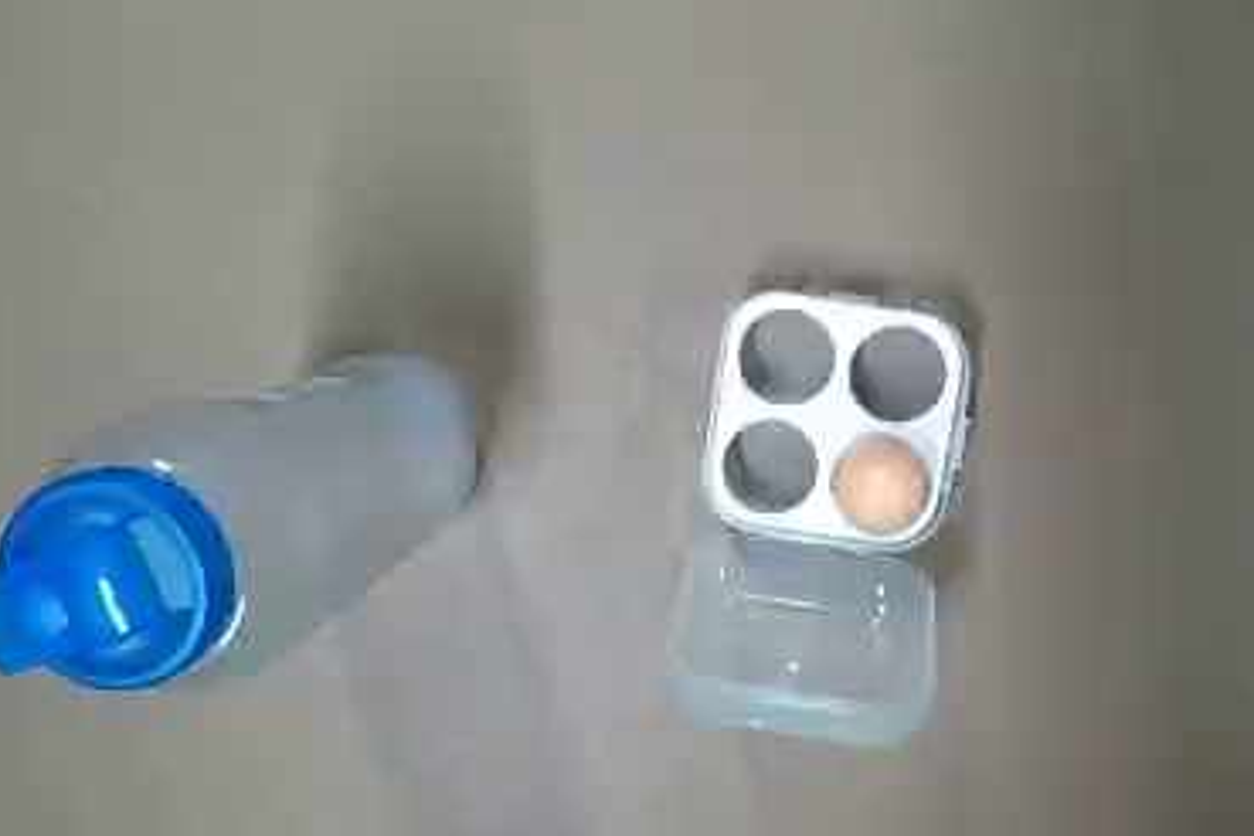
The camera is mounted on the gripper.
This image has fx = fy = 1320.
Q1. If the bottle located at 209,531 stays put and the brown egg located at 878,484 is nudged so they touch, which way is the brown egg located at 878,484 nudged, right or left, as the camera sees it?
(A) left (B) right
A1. A

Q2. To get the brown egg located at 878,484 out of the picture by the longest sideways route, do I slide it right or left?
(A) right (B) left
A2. B

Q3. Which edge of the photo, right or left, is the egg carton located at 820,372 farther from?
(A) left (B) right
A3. A

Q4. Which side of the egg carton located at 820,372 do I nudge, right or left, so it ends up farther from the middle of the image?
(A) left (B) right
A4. A

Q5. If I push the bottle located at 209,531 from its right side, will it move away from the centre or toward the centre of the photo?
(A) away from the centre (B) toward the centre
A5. A

